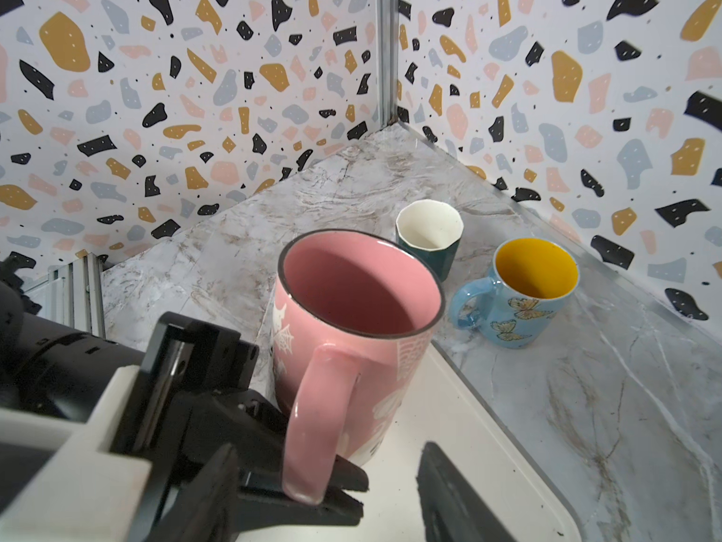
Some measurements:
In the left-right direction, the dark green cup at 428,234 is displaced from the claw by fifteen centimetres right.
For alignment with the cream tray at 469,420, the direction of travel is right.
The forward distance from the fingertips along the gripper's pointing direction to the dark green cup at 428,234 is thirty-seven centimetres.
